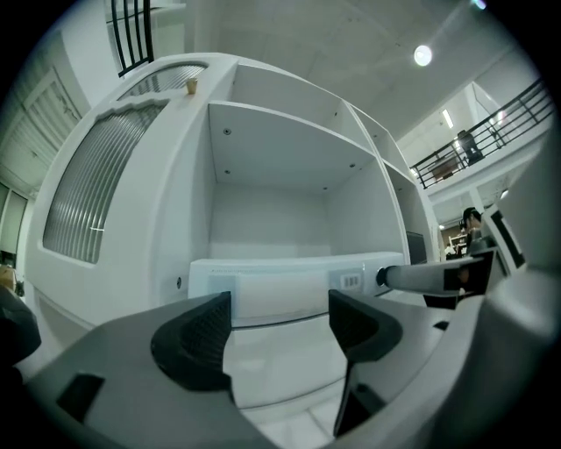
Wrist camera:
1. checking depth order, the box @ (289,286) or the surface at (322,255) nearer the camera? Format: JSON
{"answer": "box @ (289,286)"}
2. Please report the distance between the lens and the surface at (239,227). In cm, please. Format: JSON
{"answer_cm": 36.5}
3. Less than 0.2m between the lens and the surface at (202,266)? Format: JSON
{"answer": true}
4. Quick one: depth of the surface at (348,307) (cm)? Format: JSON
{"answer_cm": 6.2}
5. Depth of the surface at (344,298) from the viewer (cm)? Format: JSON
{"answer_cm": 6.9}
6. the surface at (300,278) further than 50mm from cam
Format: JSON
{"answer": true}
